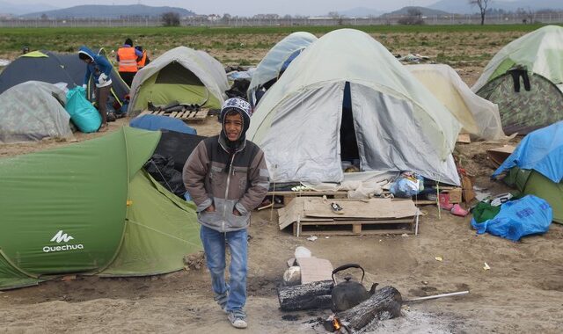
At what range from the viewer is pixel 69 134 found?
13234mm

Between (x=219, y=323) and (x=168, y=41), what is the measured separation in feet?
153

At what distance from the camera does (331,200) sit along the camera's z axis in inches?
340

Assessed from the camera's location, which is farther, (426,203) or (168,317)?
(426,203)

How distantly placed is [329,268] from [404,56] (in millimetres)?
26061

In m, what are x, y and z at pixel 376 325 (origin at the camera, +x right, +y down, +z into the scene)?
(0.77, 1.28, 5.13)

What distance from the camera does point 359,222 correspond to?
824 cm

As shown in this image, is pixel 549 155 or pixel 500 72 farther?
pixel 500 72

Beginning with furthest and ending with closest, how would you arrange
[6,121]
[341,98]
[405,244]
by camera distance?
[6,121], [341,98], [405,244]

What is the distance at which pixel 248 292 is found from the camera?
6.61 metres

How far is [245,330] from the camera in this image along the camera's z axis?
510cm

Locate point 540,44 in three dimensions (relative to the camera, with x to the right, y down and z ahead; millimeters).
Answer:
(5597, -2651, 13789)

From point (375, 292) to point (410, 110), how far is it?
4775 millimetres

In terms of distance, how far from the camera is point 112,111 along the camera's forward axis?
15648mm

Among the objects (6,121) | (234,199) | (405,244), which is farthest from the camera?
(6,121)

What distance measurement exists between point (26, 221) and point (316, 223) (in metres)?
3.49

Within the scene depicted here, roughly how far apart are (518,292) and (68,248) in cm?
462

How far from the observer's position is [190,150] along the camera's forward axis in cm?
901

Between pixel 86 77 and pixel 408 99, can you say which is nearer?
pixel 408 99

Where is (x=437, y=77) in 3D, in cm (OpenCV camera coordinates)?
(324, -185, 1325)

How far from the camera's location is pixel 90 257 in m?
6.79

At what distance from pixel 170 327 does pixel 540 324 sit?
2.99 metres

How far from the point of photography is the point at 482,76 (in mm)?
14625
